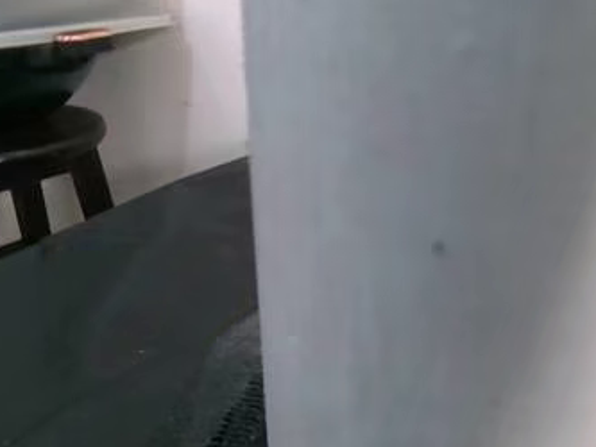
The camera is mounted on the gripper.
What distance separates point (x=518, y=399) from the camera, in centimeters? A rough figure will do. 5 cm.
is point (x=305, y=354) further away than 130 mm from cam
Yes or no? No.
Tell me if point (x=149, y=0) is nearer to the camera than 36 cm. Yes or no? No.
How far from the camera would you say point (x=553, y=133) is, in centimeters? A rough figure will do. 5 cm.
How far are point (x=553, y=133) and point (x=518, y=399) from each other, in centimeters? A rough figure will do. 2 cm.
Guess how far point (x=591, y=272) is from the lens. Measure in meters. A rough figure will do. 0.05 m.
